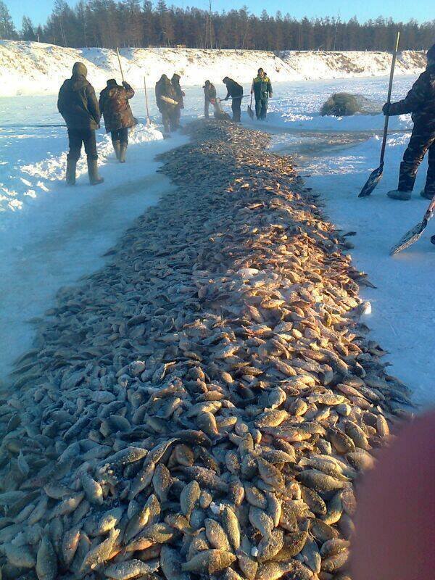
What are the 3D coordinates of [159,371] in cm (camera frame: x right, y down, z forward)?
(-39, 55, 279)

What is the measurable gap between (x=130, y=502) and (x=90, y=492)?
0.20 meters

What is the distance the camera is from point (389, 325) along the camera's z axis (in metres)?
3.80

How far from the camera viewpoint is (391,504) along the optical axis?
2146 millimetres

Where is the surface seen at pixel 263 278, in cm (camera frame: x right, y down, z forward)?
(44, -11, 395)

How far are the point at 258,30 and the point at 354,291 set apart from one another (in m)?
75.8

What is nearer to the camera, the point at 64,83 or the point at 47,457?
the point at 47,457

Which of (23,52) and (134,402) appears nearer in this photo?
(134,402)

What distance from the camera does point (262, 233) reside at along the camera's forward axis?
200 inches

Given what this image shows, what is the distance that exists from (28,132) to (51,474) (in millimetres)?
15557

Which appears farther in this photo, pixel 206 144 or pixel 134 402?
pixel 206 144

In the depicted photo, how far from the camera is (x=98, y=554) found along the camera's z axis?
5.79 ft

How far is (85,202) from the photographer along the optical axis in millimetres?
7992

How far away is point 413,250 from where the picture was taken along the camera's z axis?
202 inches

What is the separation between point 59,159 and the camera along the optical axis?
9.90m

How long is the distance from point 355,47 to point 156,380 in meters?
88.8

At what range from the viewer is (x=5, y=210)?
7.03 m

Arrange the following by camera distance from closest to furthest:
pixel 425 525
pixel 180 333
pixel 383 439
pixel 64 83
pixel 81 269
1. pixel 425 525
2. pixel 383 439
3. pixel 180 333
4. pixel 81 269
5. pixel 64 83

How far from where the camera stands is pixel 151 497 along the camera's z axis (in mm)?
1956

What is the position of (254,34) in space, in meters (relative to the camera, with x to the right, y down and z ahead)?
(5.96, -40.78, 66.25)

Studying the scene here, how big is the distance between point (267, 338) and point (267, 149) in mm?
10183

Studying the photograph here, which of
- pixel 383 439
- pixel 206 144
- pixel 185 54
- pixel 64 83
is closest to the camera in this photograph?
pixel 383 439

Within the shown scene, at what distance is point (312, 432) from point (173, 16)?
252 ft
